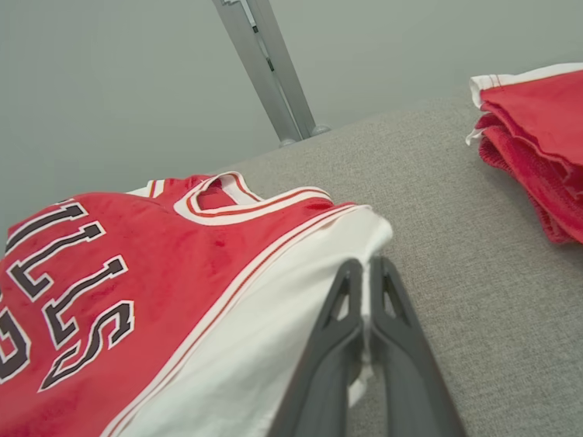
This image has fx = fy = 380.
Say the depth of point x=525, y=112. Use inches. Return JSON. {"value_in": 8.4}
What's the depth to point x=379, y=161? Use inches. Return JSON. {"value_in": 12.4}
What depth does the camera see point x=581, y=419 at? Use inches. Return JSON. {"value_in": 5.2}
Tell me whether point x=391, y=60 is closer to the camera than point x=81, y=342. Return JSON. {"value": false}
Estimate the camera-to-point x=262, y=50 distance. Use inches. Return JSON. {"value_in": 25.2}
